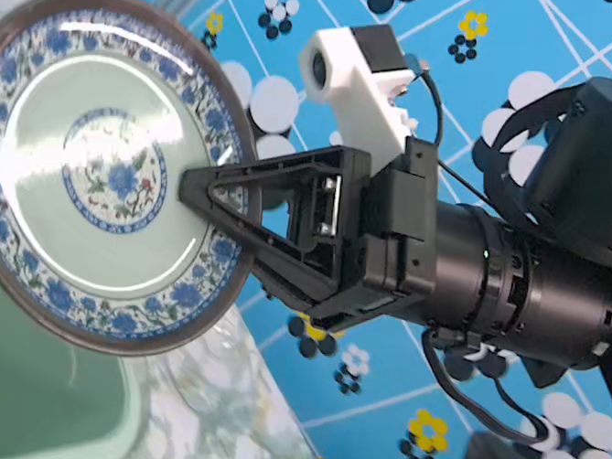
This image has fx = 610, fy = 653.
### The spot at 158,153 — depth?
28.0cm.

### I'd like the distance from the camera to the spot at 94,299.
25.1cm.

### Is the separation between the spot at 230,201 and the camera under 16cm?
Nope.

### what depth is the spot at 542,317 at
30.8cm.

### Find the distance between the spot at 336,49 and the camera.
32.9cm.

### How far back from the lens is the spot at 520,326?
30.8cm.

